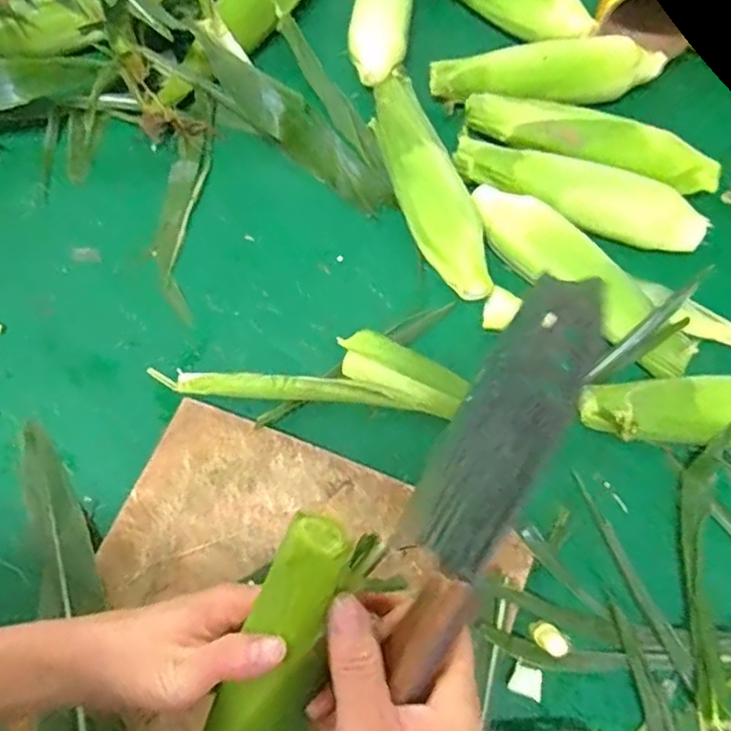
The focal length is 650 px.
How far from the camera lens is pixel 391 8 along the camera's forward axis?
63.2 centimetres

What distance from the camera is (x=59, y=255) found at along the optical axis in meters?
0.561

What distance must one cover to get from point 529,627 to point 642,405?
19.0 centimetres

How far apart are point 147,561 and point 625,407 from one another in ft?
1.235

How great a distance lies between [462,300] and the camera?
1.848ft

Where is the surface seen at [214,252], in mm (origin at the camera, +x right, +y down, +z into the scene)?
(-136, -102, 580)

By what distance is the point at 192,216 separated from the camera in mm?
590

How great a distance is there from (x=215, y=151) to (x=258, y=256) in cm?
11.6

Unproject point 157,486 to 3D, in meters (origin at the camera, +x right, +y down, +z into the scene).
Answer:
(-0.157, 0.091, 0.485)

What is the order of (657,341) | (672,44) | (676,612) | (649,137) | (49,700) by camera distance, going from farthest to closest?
(672,44), (649,137), (657,341), (676,612), (49,700)

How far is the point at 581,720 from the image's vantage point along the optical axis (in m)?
0.450

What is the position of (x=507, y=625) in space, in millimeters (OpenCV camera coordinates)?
(101, 185, 458)

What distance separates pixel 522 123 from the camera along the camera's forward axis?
60.0 cm

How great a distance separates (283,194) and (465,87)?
21.1 centimetres

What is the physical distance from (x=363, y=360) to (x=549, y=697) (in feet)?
0.915

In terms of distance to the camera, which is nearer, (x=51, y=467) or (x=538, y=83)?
(x=51, y=467)

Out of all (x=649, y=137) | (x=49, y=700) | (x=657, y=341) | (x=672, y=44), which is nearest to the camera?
(x=49, y=700)

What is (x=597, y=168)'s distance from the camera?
0.560 m

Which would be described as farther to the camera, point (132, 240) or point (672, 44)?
point (672, 44)

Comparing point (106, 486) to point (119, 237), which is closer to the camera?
point (106, 486)

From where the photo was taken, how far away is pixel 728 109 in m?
0.677

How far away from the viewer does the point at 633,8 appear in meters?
0.643

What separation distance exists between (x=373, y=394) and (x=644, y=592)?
0.250 m
